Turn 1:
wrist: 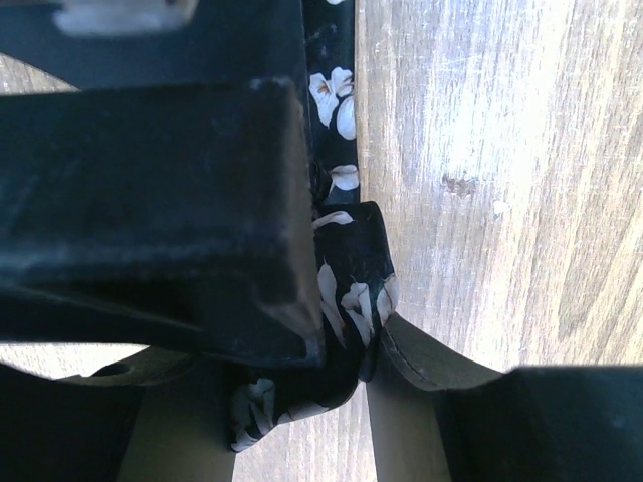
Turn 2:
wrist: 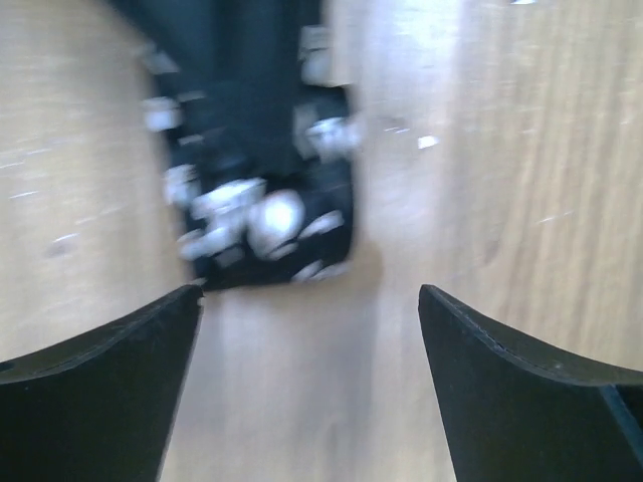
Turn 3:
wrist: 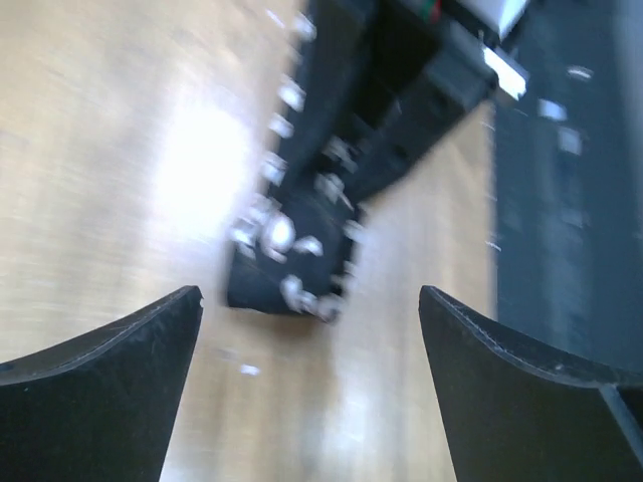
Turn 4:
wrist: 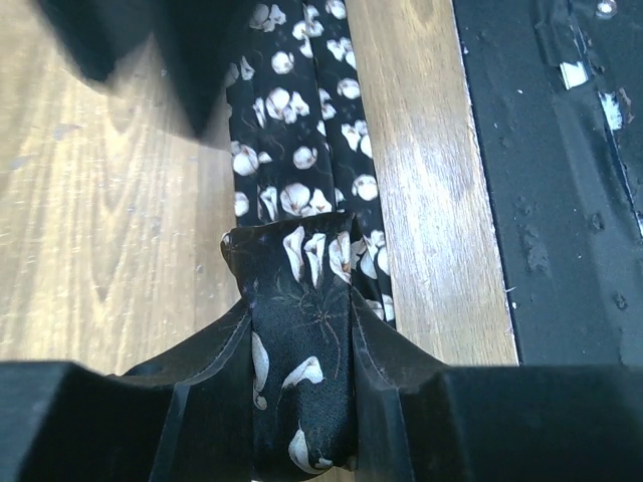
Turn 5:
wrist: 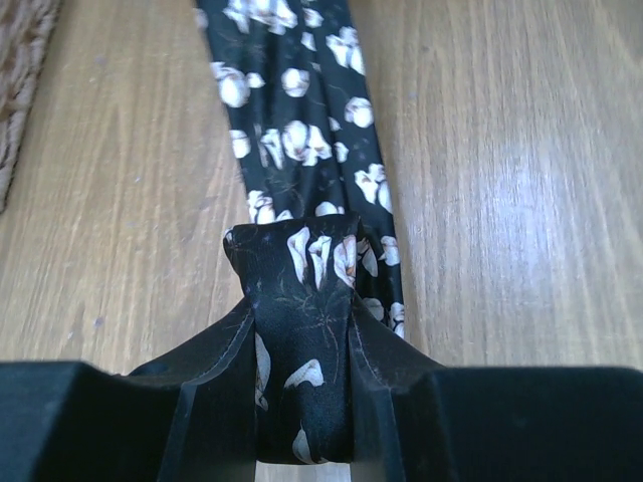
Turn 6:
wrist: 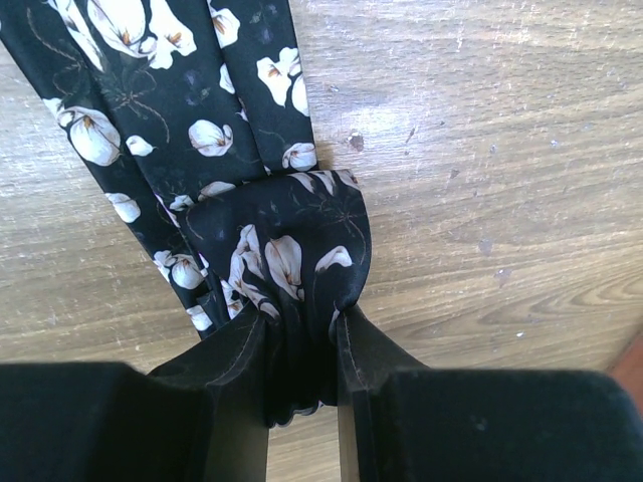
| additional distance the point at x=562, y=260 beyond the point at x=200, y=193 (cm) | 9.0 |
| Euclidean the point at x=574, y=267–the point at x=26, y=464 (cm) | 25.1 |
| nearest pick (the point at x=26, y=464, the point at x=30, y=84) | point at x=26, y=464 |
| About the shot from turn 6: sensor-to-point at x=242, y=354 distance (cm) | 8.5 |
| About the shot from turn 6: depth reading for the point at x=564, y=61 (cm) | 14.2 |
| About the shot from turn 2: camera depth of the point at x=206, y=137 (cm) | 12.6 |
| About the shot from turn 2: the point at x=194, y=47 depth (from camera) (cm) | 10.9 |
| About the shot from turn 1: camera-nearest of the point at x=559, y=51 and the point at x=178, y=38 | point at x=178, y=38 |
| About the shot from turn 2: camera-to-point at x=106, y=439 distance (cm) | 8.8 |
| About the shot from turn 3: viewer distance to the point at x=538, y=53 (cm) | 31.0 |
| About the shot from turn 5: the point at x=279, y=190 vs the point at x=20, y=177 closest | point at x=279, y=190 |
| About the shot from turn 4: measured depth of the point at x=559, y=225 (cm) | 17.6 |
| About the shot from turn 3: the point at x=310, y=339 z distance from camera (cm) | 22.7 |
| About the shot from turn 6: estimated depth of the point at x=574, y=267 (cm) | 22.0 |
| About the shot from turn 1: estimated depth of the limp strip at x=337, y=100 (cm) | 12.0 |
